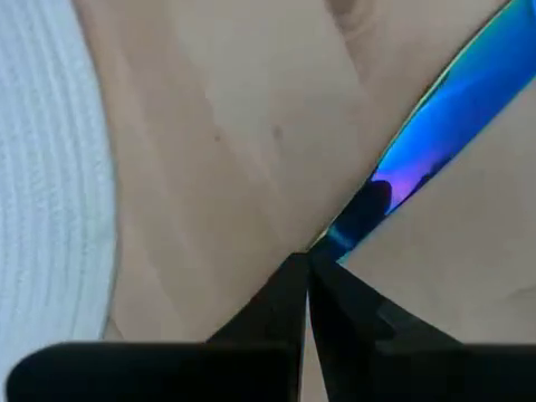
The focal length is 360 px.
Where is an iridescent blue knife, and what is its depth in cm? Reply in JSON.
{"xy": [532, 28], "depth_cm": 9.9}
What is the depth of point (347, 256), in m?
0.117
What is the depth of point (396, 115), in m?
0.109
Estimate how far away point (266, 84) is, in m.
0.111
